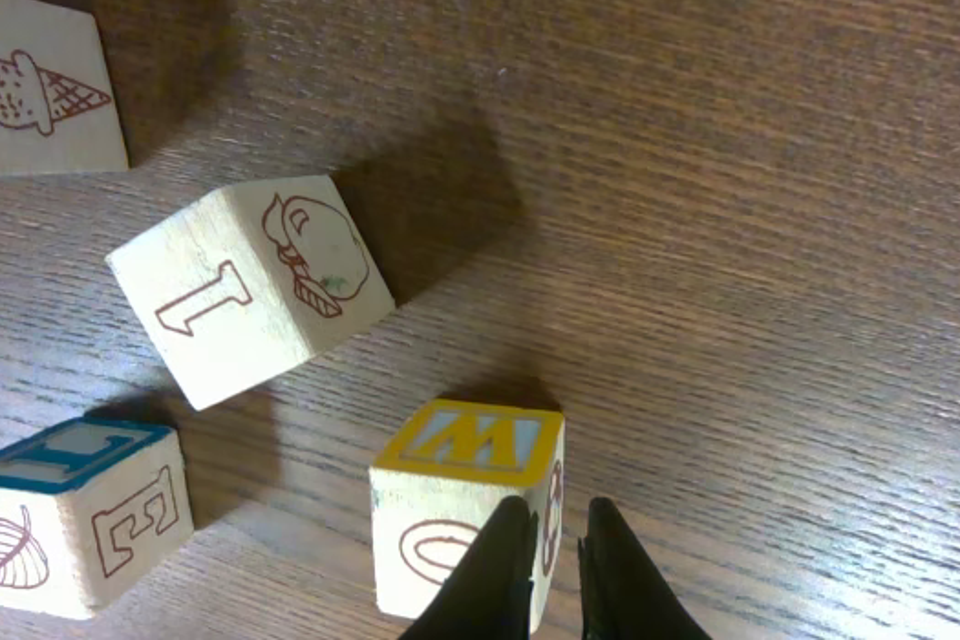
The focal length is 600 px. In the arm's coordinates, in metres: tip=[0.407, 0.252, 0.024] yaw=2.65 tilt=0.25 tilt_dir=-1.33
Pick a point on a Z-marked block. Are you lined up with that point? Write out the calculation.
Z-marked block: pixel (81, 503)
Spot straight below the gripper: (574, 456)
Gap right in the image ≈ -0.098 m
Gap up in the image ≈ -0.010 m
Image right, in the arm's axes = (cos(yaw), sin(yaw)) = (cos(2.65), sin(2.65)) = (-0.882, 0.472)
Image up, in the arm's axes = (-sin(yaw), cos(yaw)) = (-0.472, -0.882)
Move = gap right * image right + gap up * image up = -0.098 * (-0.882, 0.472) + (-0.010) * (-0.472, -0.882) = (0.091, -0.037) m
New position = tip + move = (0.407, 0.252) + (0.091, -0.037) = (0.498, 0.215) m
Distance to move = sqrt(0.091^2 + (-0.037)^2) = 0.098 m
Lined up (within 0.02 m)? 0.098 >= 0.02, so no
